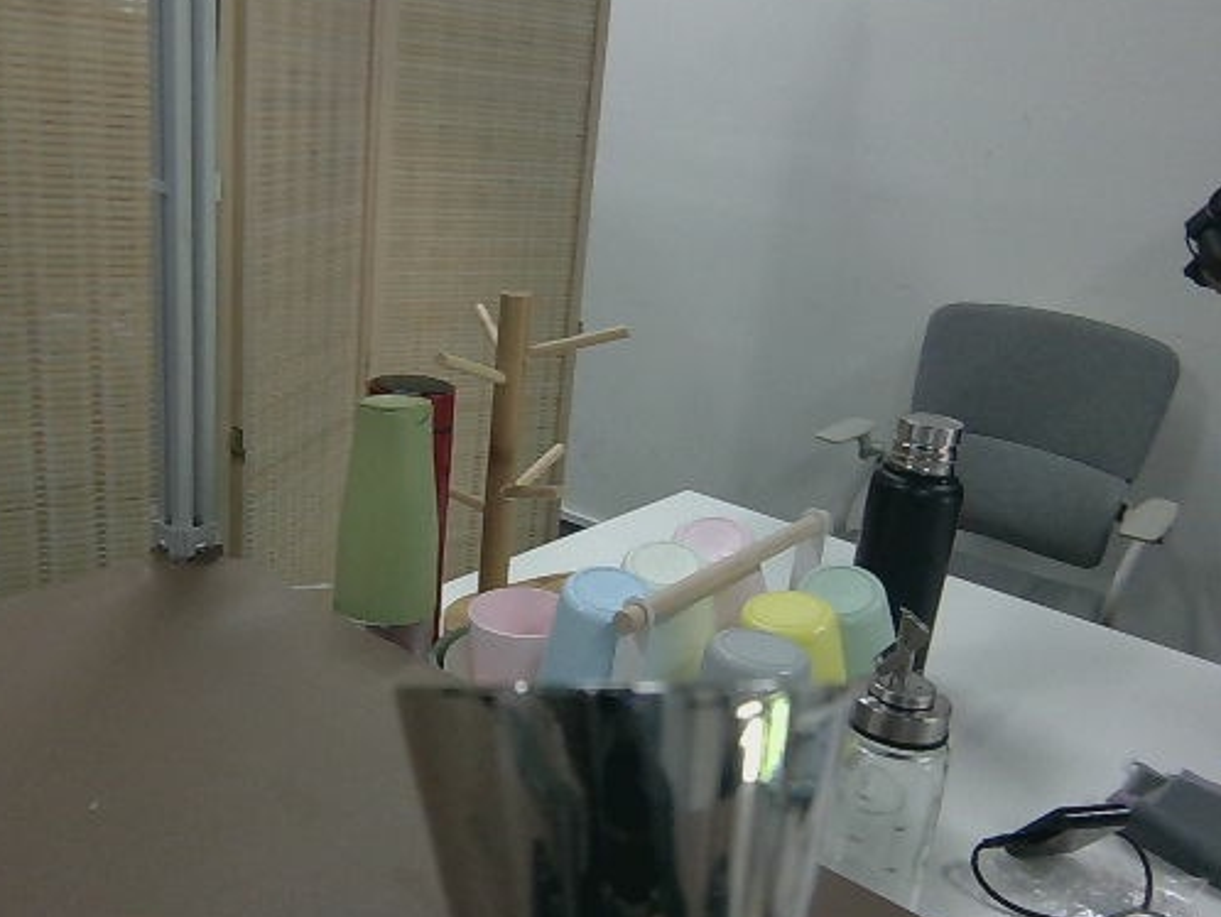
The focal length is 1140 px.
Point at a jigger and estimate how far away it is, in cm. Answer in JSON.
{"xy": [623, 829], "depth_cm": 18.8}
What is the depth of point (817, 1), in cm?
234.1
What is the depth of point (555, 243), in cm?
187.6
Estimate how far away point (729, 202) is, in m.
2.56
